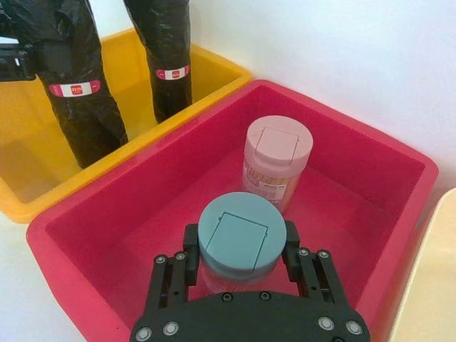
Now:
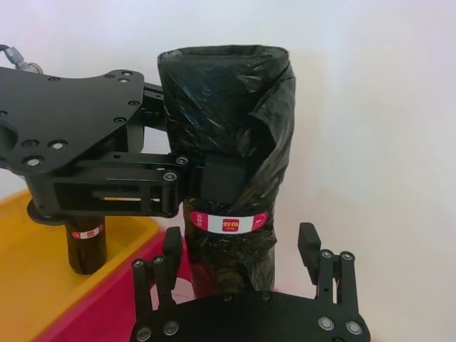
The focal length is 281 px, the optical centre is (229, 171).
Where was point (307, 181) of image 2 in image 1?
out of view
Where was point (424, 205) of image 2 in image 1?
out of view
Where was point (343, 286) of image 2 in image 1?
on the gripper
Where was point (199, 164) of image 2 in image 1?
moved
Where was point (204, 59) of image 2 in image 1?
moved
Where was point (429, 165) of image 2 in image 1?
out of view
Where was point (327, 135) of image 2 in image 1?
out of view
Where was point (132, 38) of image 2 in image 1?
out of view
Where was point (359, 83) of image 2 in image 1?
out of view
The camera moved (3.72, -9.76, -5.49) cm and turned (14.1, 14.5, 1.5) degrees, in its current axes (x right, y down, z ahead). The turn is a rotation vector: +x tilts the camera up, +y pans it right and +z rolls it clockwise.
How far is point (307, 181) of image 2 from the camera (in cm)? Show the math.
Same point in image 1: out of view, so can't triangulate
Depth ~ 24.5 cm
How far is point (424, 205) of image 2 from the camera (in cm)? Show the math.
Same point in image 1: out of view, so can't triangulate
Depth ~ 20.5 cm
